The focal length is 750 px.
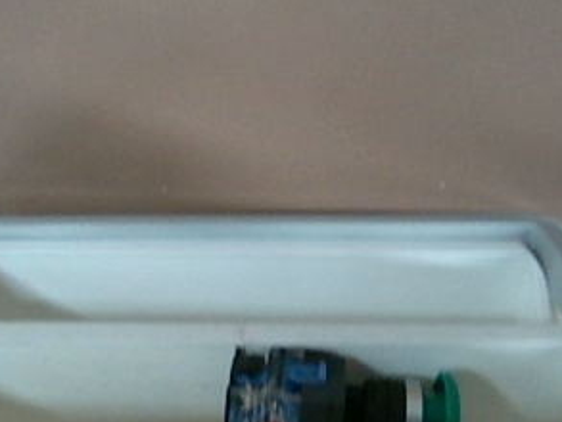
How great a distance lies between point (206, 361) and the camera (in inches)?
10.36

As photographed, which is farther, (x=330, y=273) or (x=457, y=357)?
(x=330, y=273)

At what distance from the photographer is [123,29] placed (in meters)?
0.308

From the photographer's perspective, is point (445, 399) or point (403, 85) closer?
point (445, 399)

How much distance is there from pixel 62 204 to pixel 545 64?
8.68 inches

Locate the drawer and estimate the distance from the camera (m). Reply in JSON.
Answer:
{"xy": [246, 282], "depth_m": 0.330}

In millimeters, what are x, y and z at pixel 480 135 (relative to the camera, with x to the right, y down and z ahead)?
(85, -32, 320)

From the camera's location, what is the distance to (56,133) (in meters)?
0.329

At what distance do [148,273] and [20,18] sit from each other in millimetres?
123

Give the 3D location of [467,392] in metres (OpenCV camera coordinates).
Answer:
(0.064, 0.063, 0.260)

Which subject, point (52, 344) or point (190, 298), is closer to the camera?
point (52, 344)

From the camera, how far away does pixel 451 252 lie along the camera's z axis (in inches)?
12.56

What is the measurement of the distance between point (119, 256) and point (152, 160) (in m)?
0.045

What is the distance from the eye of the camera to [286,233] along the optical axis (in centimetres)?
32.7

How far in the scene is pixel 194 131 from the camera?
32.5cm

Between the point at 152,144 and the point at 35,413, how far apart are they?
12.3 centimetres

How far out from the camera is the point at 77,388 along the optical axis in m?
0.270

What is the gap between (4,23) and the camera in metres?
0.310
